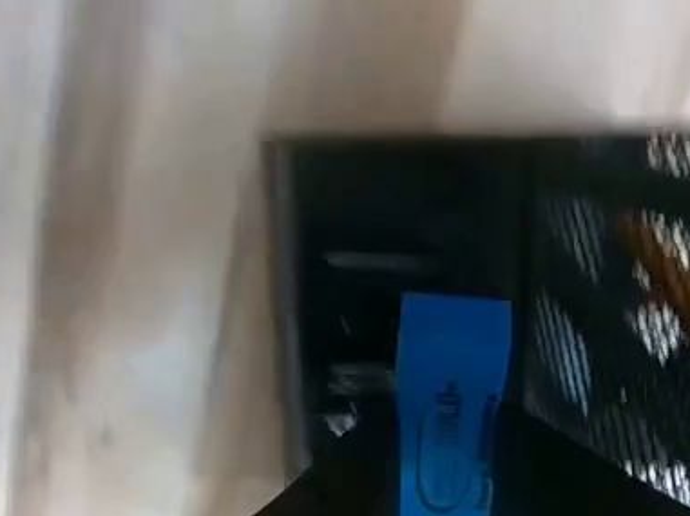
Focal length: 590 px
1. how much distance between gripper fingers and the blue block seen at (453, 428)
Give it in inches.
0.2in
